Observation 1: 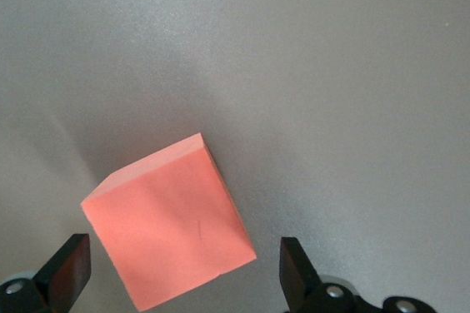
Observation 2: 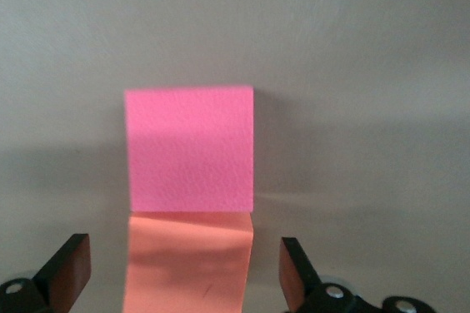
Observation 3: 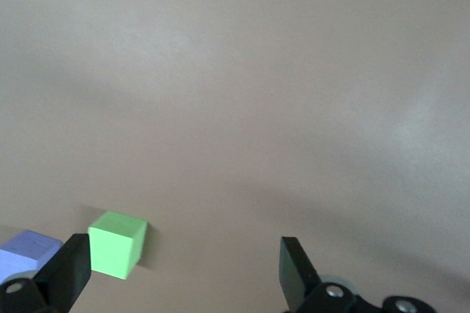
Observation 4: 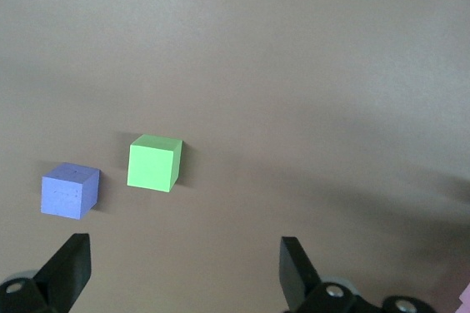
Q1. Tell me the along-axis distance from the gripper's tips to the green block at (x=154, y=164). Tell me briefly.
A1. About 273 mm, forward only.

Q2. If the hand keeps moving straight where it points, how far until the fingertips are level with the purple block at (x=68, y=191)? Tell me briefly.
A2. That'd be 298 mm.

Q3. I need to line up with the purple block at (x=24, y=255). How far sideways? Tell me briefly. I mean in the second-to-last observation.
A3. Probably 243 mm to the left.

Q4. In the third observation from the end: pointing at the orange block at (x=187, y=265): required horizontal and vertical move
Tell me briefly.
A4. Approximately 1 mm to the right and 2 mm down.

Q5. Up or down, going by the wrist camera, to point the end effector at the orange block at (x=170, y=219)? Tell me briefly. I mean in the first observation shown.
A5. Shift up, then it points at the orange block at (x=170, y=219).

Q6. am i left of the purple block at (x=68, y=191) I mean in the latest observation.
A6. Nope.

